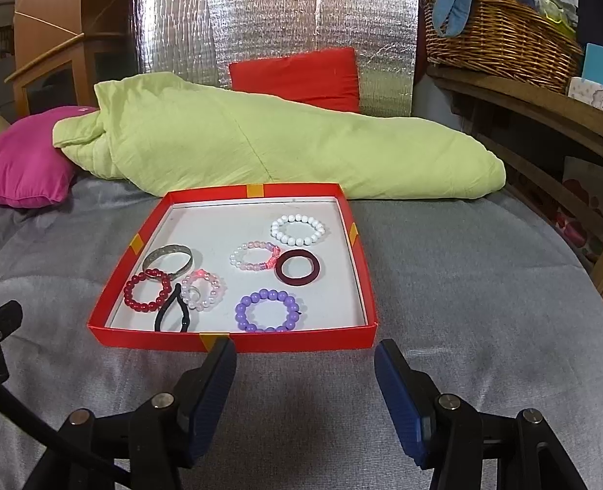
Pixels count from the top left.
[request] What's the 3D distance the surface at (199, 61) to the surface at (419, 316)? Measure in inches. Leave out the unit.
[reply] 40.9
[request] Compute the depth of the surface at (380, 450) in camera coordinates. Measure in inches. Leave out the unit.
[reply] 6.6
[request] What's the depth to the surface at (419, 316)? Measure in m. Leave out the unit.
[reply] 0.271
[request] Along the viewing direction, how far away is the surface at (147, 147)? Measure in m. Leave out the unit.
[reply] 0.434
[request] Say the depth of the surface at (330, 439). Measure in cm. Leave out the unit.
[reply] 17.7
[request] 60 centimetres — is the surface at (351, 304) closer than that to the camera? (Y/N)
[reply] Y
